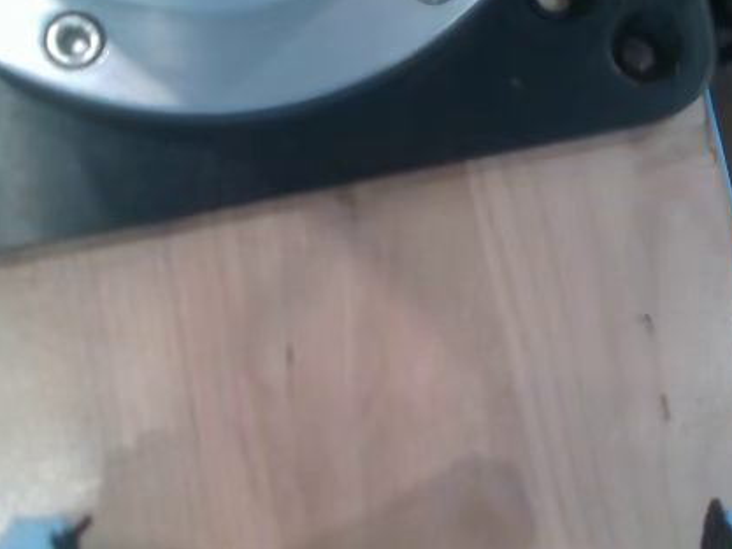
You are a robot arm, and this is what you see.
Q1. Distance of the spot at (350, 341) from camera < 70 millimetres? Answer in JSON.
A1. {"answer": false}

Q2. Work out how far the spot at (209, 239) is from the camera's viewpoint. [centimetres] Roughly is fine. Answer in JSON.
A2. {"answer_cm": 17}

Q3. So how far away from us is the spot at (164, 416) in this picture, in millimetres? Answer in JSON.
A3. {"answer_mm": 172}

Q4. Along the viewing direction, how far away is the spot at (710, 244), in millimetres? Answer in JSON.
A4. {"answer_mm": 177}

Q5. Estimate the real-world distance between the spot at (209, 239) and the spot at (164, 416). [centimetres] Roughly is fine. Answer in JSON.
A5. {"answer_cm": 3}

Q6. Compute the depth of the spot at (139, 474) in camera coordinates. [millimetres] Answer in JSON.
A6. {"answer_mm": 172}

